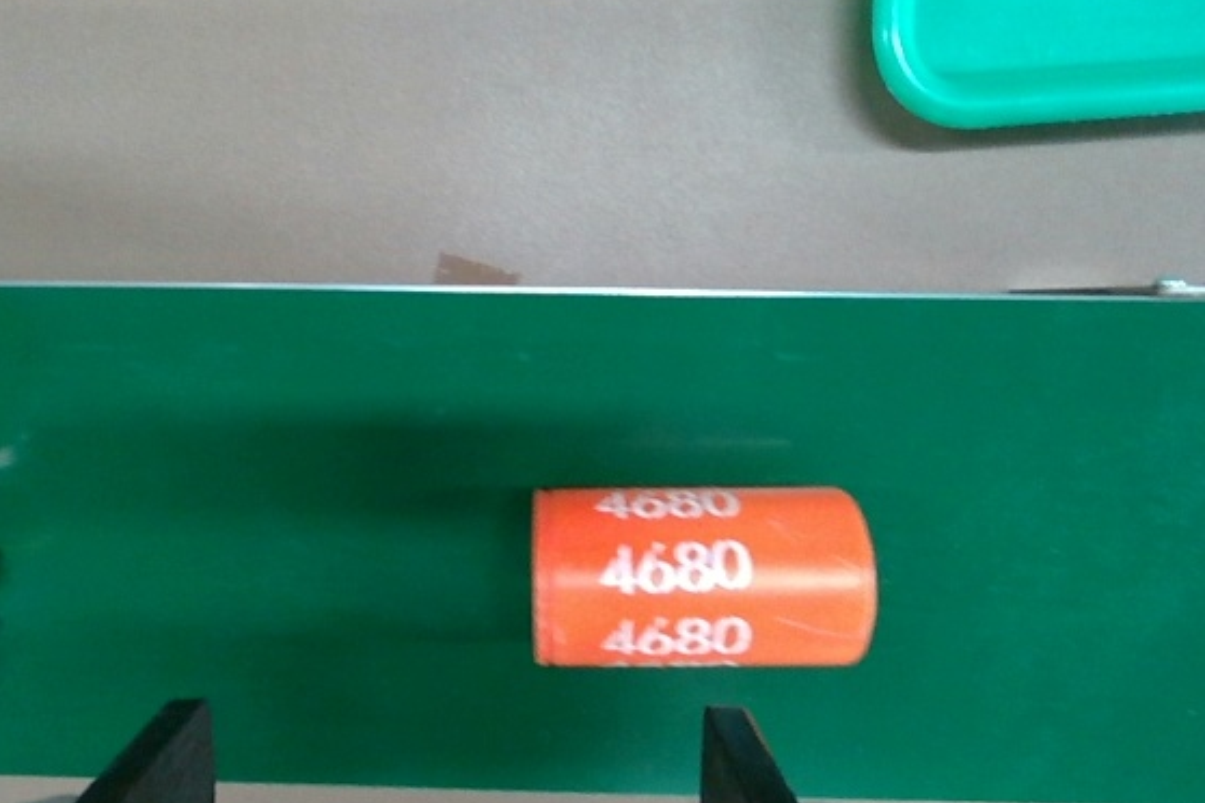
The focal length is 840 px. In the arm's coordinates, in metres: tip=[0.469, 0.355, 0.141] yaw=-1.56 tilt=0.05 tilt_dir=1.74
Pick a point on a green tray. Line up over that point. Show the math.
Green tray: at (1020, 11)
Where the gripper would land: (491, 601)
Gap right in the picture: about 0.174 m
Gap up in the picture: about 0.179 m
Picture right, in the arm's axes = (cos(yaw), sin(yaw)) = (cos(-1.56), sin(-1.56)) = (0.011, -1.000)
Picture up, in the arm's axes = (-sin(yaw), cos(yaw)) = (1.000, 0.011)
Move = gap right * picture right + gap up * picture up = 0.174 * (0.011, -1.000) + 0.179 * (1.000, 0.011) = (0.181, -0.172) m
New position = tip + move = (0.469, 0.355) + (0.181, -0.172) = (0.650, 0.183) m
Distance to move = sqrt(0.181^2 + (-0.172)^2) = 0.250 m
Already lined up (within 0.02 m)? 0.250 >= 0.02, so no
